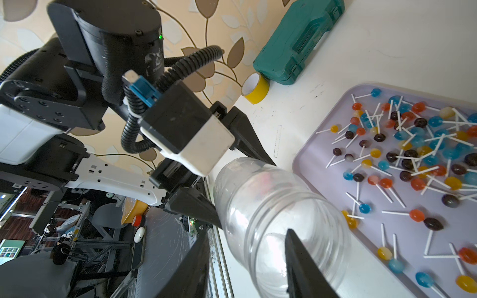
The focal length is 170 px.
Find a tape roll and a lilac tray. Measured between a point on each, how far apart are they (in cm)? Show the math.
Tape roll: pixel (256, 86), depth ≈ 52.9 cm
Lilac tray: pixel (327, 182), depth ≈ 31.6 cm
Difference across the image ≈ 26.7 cm
Depth difference = 52.9 - 31.6 = 21.3 cm
Distance = √(difference across the image² + depth difference²) = √(26.7² + 21.3²) = 34.2 cm
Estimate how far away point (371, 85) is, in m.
0.320
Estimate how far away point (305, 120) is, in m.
0.403
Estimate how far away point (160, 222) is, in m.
0.759
